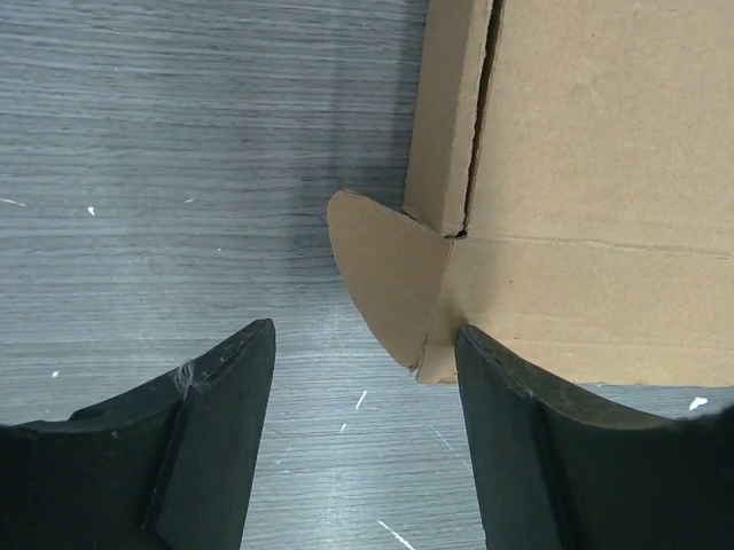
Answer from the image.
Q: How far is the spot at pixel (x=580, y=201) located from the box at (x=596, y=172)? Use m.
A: 0.009 m.
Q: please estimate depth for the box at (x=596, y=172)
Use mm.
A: 128 mm.
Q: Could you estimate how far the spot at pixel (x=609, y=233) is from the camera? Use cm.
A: 13.5 cm.
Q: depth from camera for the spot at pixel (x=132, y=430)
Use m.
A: 0.062 m.
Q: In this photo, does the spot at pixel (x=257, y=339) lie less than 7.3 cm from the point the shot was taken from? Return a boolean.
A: False
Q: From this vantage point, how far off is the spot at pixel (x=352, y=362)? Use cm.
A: 20.5 cm.
